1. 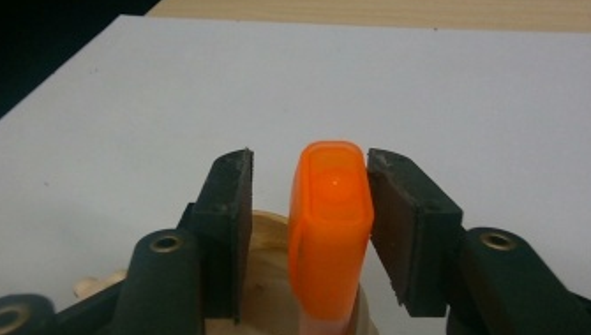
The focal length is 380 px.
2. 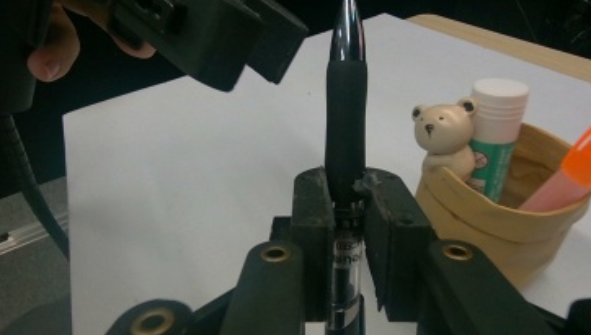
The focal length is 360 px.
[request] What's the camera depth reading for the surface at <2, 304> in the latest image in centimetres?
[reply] 105.0 cm.
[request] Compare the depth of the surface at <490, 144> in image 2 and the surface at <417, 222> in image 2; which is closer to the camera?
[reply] The surface at <417, 222> in image 2.
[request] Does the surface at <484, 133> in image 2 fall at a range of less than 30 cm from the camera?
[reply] Yes.
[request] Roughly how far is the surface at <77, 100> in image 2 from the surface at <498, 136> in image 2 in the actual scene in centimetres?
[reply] 123.1 cm.
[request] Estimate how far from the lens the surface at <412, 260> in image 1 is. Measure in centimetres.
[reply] 7.5 cm.
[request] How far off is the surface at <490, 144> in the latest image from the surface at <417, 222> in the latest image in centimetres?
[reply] 12.4 cm.
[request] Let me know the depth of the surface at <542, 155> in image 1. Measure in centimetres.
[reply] 21.0 cm.
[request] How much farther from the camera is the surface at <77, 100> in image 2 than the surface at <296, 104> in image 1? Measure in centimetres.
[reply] 82.9 cm.
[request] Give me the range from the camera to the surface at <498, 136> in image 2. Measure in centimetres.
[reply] 16.7 cm.
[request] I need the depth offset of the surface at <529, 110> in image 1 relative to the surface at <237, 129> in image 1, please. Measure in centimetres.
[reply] -5.7 cm.
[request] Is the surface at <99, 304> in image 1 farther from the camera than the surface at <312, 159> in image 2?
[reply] No.
